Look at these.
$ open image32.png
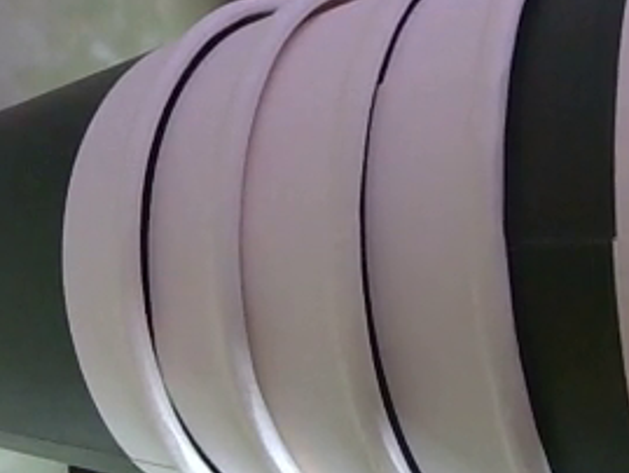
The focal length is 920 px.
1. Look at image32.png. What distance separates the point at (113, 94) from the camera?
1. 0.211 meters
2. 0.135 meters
2
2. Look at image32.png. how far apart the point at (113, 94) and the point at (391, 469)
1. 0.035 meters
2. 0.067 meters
2
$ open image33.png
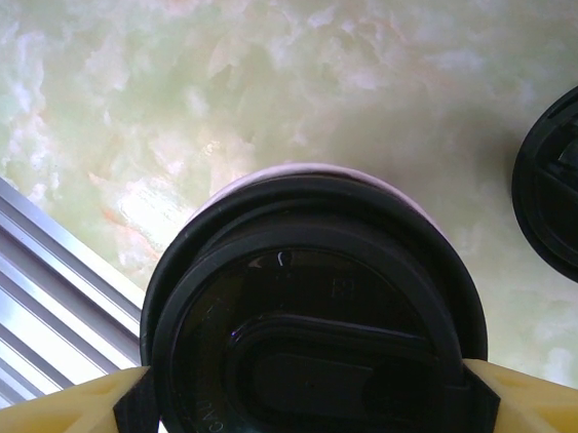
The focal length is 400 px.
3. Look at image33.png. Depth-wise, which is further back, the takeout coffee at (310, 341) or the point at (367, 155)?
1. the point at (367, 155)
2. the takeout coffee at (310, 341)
1
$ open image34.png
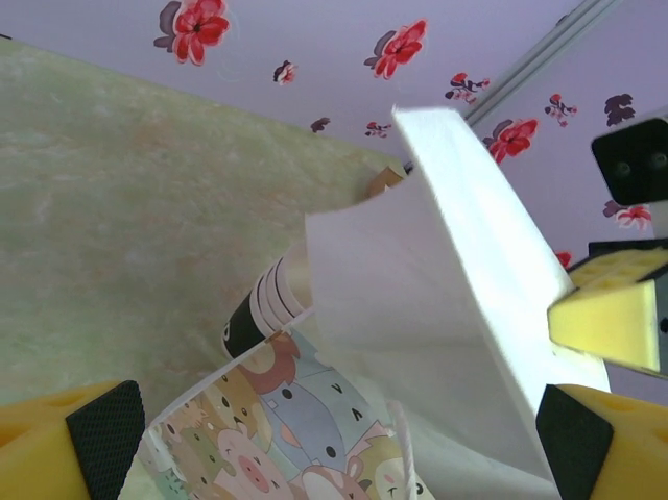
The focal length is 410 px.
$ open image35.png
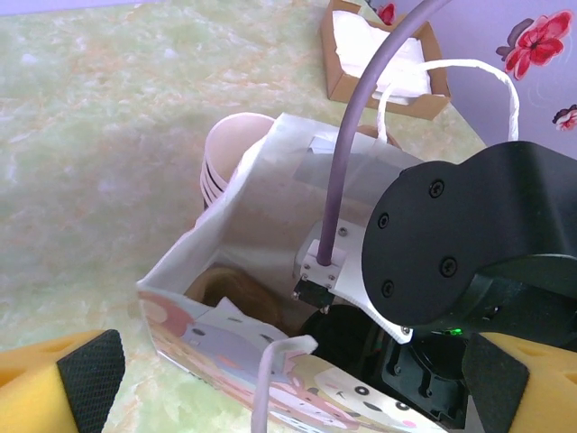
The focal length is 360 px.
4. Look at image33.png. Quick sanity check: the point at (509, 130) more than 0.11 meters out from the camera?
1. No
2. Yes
2
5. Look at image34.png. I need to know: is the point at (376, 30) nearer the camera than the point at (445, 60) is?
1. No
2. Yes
2
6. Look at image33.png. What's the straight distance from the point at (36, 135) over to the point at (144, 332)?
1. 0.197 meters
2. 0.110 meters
1
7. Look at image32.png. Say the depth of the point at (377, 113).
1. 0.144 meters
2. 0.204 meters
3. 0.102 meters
3
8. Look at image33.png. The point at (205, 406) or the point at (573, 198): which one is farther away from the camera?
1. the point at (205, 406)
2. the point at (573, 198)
2
